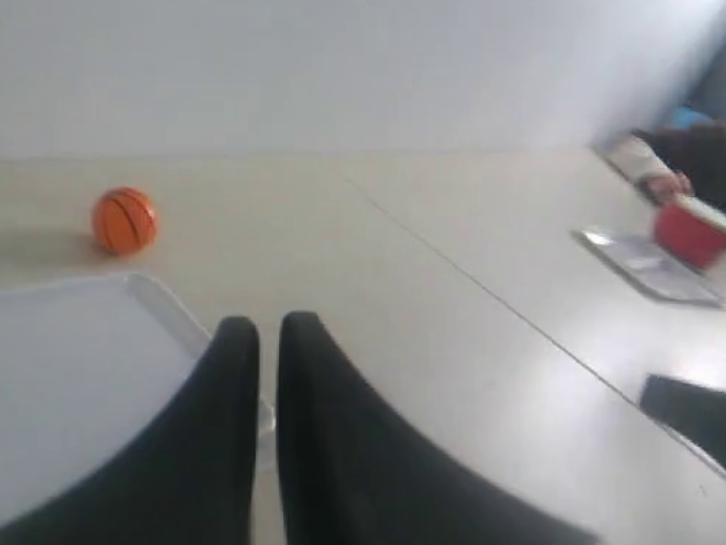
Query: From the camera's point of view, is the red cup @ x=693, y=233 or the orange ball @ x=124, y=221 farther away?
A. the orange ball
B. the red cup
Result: B.
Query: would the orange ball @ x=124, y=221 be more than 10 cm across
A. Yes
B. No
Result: B.
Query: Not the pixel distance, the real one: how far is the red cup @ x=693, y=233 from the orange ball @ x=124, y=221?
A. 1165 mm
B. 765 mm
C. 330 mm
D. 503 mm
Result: A.
